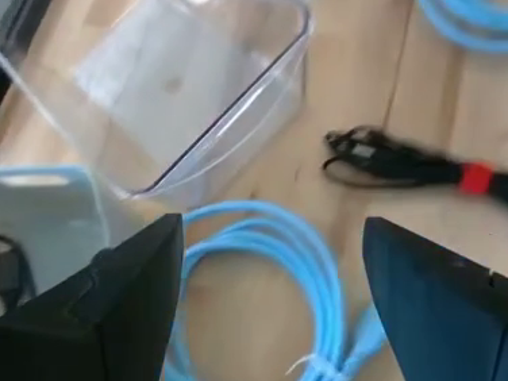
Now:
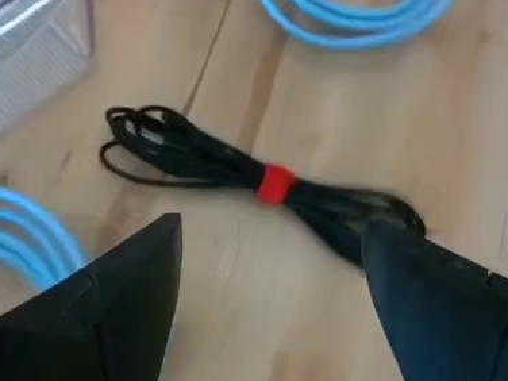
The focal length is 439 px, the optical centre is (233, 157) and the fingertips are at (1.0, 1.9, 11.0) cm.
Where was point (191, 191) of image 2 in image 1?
[400, 190]
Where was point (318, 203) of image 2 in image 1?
out of view
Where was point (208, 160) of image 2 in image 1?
[412, 163]
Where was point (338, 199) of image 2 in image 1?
out of view
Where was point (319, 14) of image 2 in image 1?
[497, 23]
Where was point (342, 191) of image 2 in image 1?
out of view
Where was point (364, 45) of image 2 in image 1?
out of view
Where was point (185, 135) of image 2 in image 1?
[388, 148]
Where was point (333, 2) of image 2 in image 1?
out of view
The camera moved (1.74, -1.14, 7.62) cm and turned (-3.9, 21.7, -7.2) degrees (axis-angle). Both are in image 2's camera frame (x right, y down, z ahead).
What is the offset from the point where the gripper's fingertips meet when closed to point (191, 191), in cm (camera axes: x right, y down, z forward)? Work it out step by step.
In image 1: (400, 190)
Lens distortion: small
With the camera's turn undone = (400, 190) rotated by (3.9, -21.7, 7.2) degrees = (223, 168)
Parallax in x = 223 - 191 = 32 px
Pixels from centre = 223 - 233 = -10 px
Depth = (focal length * move right - pixels from centre * move ahead) / parallax = (439 * 1.74 - (-10) * 7.62) / 32 = (763.86 - (-76.2)) / 32 = 840.06 / 32 = 26.3 cm
Right of the camera = (x - centre x) * depth / focal length = (191 - 233) * 26.3 / 439 = -2.5 cm
Down from the camera = (y - centre y) * depth / focal length = (191 - 157) * 26.3 / 439 = 2.0 cm
Offset = (right, down, depth) - fingertips = (-2.5, 2.0, 26.3) - (1.0, 1.9, 11.0) = (-3.5, 0.1, 15.3) cm
If I closed now, would that point be between the fingertips? no
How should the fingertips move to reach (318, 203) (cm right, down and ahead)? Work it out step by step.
In image 1: out of view, so can't triangulate
Depth ~ 24.4 cm
Right of the camera = (x - centre x) * depth / focal length = (318 - 233) * 24.4 / 439 = 4.7 cm
Down from the camera = (y - centre y) * depth / focal length = (203 - 157) * 24.4 / 439 = 2.6 cm
Offset = (right, down, depth) - fingertips = (4.7, 2.6, 24.4) - (1.0, 1.9, 11.0) = (3.7, 0.7, 13.4) cm
If I closed now, would that point be between the fingertips? no
